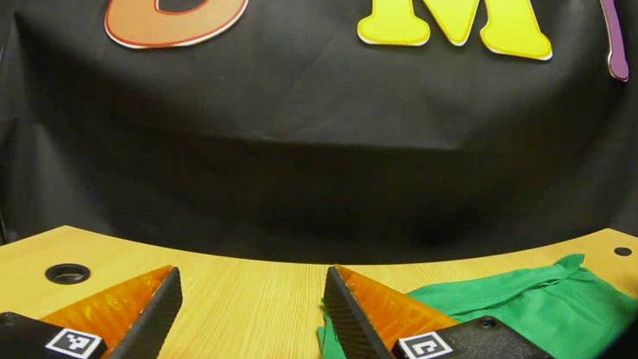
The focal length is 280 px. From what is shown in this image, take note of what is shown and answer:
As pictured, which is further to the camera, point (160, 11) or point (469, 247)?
point (469, 247)

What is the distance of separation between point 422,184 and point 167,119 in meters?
0.39

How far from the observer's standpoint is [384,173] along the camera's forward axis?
386 mm

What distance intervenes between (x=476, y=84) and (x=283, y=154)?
0.32m

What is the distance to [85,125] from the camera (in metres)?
0.33

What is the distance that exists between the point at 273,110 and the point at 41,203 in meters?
0.49

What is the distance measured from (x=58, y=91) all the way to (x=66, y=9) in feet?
0.63

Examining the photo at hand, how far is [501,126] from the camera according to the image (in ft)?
1.21

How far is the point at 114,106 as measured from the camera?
32.5 cm

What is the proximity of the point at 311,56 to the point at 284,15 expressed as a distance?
0.09m

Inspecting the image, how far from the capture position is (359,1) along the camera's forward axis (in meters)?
0.34

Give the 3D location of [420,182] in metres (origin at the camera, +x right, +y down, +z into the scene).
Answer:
(0.152, 0.008, 0.392)

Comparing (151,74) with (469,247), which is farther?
(469,247)

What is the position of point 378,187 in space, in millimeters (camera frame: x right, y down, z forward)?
(86, 14, 391)

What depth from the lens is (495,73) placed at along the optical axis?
13.98 inches

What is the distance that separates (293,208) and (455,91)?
312 mm

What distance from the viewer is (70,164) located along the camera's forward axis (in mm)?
342

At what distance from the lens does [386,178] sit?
0.39 m

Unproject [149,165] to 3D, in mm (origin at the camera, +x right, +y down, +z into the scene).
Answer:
(-257, -20, 365)

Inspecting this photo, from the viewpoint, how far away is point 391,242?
0.41 metres
